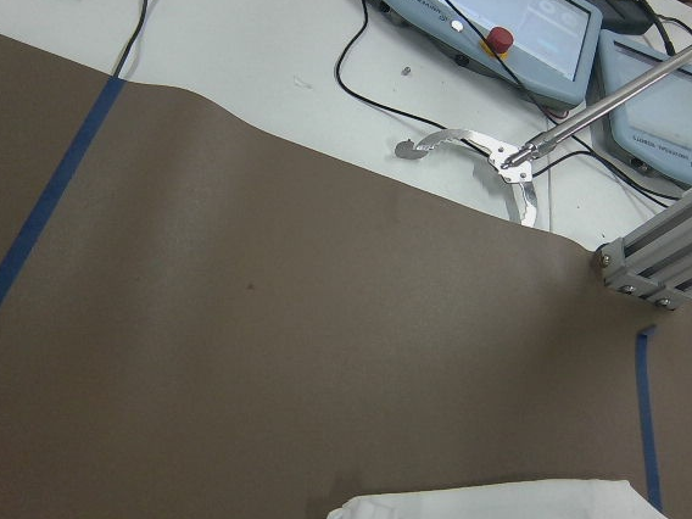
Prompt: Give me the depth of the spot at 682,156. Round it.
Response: It's about 0.68 m away.

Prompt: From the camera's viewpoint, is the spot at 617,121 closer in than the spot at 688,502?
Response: No

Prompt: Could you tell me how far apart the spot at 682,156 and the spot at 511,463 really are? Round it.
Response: Looks like 0.53 m.

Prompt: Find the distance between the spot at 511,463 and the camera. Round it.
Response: 0.33 m or so.

